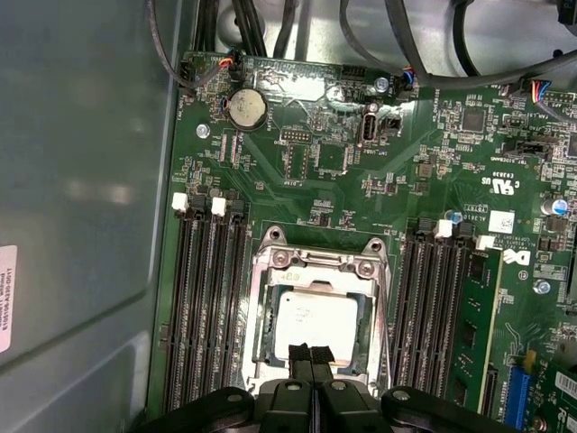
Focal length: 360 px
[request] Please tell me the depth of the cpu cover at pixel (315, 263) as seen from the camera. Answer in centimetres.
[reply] 19.2 cm, roughly.
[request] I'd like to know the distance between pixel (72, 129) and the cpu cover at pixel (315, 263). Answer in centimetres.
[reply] Around 12.6 cm.
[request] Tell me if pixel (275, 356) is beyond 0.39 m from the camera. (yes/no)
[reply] no
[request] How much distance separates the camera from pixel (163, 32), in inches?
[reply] Its depth is about 6.9 in.
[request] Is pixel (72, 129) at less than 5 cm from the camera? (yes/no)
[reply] no
